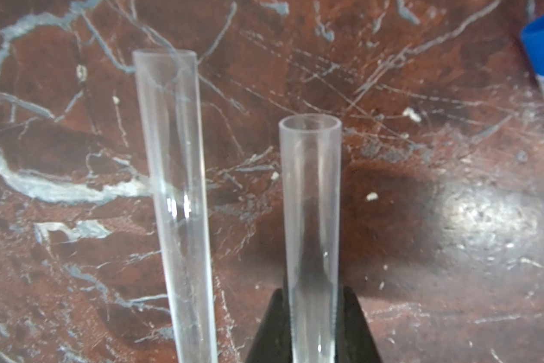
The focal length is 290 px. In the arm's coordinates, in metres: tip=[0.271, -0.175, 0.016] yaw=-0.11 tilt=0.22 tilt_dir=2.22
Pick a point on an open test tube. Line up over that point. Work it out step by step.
Open test tube: at (309, 195)
Going straight down, the gripper lands at: (316, 293)
Offset right in the image: about -0.003 m
Offset up in the image: about 0.035 m
Image right, in the arm's axes = (cos(yaw), sin(yaw)) = (cos(-0.11), sin(-0.11)) = (0.994, -0.110)
Image up, in the arm's axes = (-sin(yaw), cos(yaw)) = (0.110, 0.994)
Move = offset right * image right + offset up * image up = -0.003 * (0.994, -0.110) + 0.035 * (0.110, 0.994) = (0.001, 0.035) m
Goal = tip + move = (0.271, -0.175) + (0.001, 0.035) = (0.272, -0.140) m
Distance to move = sqrt(0.001^2 + 0.035^2) = 0.035 m
Lined up before moving (within 0.02 m)? 0.035 >= 0.02, so no
